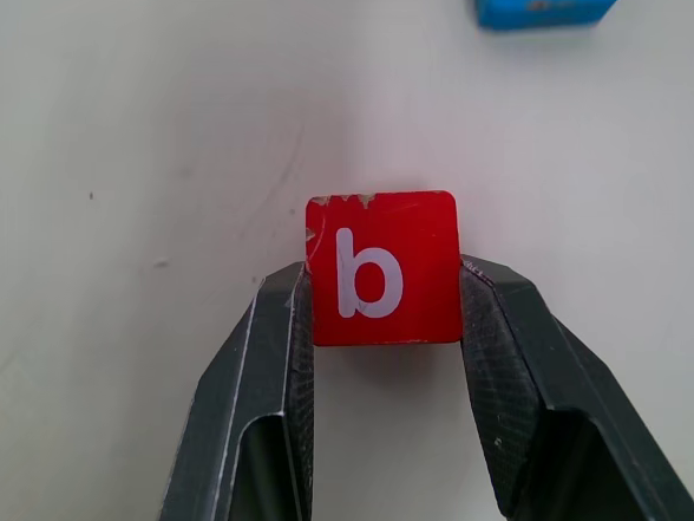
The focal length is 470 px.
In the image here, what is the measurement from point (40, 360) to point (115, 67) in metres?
0.076

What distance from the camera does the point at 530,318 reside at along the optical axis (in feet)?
0.228

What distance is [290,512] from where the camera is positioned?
6.7 centimetres

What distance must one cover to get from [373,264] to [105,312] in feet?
0.216

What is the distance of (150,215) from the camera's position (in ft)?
0.372

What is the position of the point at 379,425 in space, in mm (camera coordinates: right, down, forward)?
(7, 34, 97)

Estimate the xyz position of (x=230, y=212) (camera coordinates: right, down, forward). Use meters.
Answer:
(-0.029, -0.012, 0.113)

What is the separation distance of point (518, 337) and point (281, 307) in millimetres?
36

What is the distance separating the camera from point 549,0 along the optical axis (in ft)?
0.352

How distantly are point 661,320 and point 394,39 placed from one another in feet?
0.305

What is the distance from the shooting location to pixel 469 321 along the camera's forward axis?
0.088 metres

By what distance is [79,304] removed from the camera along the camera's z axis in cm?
11.0

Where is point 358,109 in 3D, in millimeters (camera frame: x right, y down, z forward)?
(3, -38, 117)

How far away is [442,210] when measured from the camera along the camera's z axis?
3.74 inches

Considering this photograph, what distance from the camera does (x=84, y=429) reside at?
0.105 m

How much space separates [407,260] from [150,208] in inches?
2.56

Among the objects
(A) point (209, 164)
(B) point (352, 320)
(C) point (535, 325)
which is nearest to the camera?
(C) point (535, 325)

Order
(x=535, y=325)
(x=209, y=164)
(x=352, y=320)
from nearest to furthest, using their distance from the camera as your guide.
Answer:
(x=535, y=325) < (x=352, y=320) < (x=209, y=164)

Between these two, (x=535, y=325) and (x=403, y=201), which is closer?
(x=535, y=325)

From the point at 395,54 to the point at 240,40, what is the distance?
41 millimetres

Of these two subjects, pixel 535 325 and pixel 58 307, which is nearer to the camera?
pixel 535 325

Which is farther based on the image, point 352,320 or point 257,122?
point 257,122

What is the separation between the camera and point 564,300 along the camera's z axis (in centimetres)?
10.8
